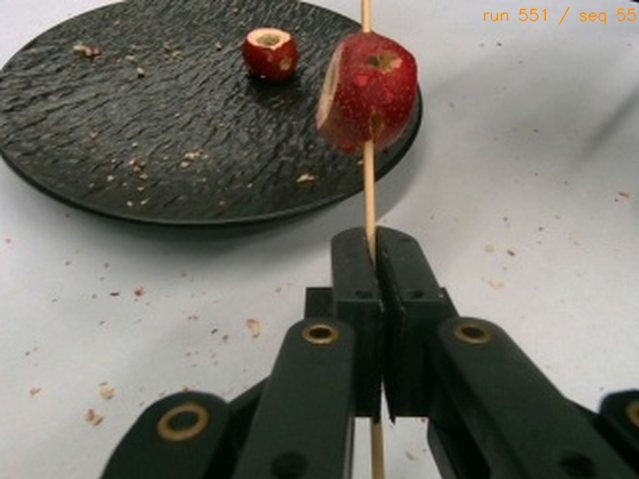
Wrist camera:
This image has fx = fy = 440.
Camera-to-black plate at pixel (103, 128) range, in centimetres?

About 20.5 centimetres.

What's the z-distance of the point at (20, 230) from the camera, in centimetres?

About 17.9 centimetres.

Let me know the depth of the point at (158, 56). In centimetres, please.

About 25.1 centimetres.

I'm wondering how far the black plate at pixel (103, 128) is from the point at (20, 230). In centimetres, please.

About 5.9 centimetres.

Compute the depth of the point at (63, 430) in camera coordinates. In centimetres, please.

About 13.3 centimetres.

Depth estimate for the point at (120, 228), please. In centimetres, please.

About 18.3 centimetres.

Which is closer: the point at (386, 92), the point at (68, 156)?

The point at (386, 92).

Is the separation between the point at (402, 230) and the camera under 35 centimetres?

Yep.

